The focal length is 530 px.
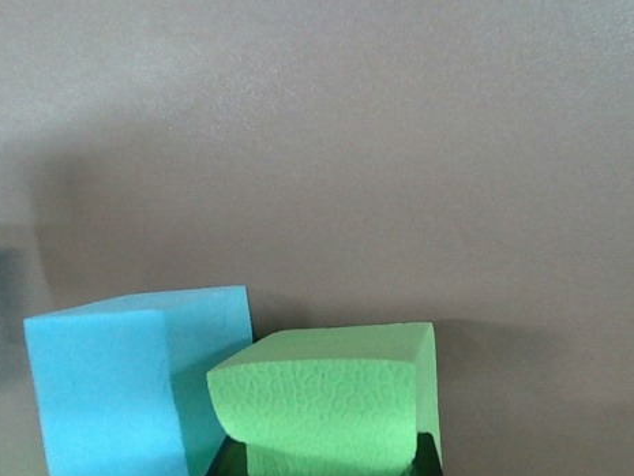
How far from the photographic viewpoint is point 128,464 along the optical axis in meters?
0.182

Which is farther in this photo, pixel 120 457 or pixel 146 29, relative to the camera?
pixel 146 29

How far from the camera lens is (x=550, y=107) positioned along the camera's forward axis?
180 mm

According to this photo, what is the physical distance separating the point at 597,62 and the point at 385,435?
0.141m

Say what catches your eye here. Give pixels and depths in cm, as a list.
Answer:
- green block (323, 453): 13.8 cm

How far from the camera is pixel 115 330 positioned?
0.181 metres

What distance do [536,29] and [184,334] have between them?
0.160 metres

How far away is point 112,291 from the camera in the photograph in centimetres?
25.2

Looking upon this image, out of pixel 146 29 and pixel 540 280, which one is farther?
pixel 146 29

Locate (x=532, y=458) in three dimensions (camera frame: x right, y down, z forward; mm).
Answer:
(85, 88, 198)

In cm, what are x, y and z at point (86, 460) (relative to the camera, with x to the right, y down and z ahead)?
(-8.1, 7.8, 18.9)

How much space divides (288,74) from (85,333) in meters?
0.120

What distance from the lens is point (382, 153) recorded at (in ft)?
0.662

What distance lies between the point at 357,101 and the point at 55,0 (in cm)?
14.2

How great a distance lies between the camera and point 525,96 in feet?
0.598

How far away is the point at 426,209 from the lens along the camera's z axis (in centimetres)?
19.9

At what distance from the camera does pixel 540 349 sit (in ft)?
0.629

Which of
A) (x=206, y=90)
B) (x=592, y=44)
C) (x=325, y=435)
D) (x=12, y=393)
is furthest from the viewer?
(x=12, y=393)
